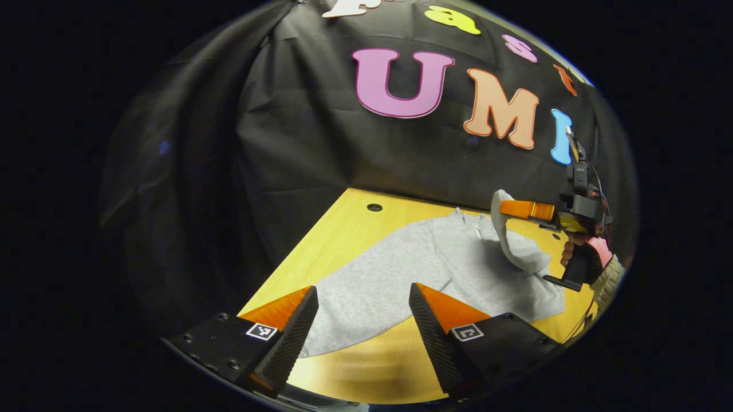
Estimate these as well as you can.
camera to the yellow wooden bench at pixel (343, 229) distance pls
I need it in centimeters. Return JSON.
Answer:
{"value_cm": 49.3}
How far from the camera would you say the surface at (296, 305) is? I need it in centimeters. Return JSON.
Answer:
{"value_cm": 10.5}
